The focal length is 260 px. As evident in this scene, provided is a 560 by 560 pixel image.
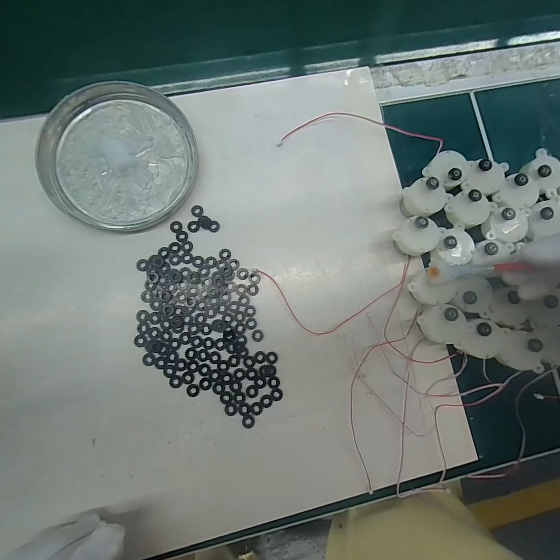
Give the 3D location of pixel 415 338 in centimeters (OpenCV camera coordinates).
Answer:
(12.3, 5.3, 23.7)

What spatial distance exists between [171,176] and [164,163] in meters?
0.01

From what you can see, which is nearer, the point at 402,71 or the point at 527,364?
the point at 527,364

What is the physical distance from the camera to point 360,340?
0.23 meters

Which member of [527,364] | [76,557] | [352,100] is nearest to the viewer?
[76,557]

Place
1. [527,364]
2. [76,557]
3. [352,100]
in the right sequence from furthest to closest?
1. [352,100]
2. [527,364]
3. [76,557]

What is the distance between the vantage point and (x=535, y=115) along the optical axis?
0.874 ft

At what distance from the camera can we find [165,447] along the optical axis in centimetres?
21.5

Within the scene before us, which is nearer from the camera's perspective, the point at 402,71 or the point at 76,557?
the point at 76,557

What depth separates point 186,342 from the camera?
225mm

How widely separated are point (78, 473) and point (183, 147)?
11.35 inches

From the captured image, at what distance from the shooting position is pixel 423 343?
237 millimetres

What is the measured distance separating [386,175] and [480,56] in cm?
16.7

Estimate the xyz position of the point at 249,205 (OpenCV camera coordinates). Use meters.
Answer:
(-0.028, -0.067, 0.237)

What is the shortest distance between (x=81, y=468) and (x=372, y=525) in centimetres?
23.7

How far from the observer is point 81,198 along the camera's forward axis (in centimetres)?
23.2

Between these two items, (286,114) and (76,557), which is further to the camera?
(286,114)

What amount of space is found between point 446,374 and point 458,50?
1.080ft

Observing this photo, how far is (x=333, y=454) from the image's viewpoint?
222 millimetres

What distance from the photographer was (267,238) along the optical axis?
235 millimetres

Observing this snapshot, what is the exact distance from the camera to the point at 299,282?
237 millimetres

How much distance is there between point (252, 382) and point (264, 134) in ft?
0.75

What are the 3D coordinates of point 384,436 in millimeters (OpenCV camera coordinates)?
(89, 133, 222)
